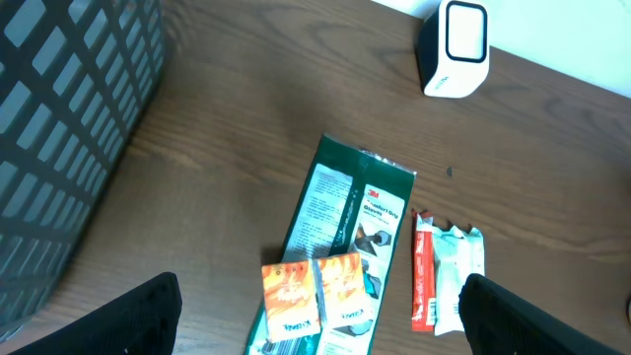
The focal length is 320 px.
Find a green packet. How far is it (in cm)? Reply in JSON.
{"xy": [349, 213], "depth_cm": 40.6}
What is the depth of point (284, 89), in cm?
44.1
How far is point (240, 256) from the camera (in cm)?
36.6
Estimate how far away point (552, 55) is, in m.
0.576
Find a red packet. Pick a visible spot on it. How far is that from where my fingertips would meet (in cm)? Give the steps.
Where the fingertips would meet: at (315, 291), depth ≈ 9.5 cm
Red packet: at (424, 306), depth ≈ 39.6 cm
Ahead = object depth - fingertip depth = 39.6 - 9.5 = 30.1 cm
Right of the fingertips ≈ 13.3 cm
Down from the fingertips ≈ 12.5 cm
Total distance = sqrt(ahead^2 + right^2 + down^2) = sqrt(30.1^2 + 13.3^2 + 12.5^2) = 35.2 cm
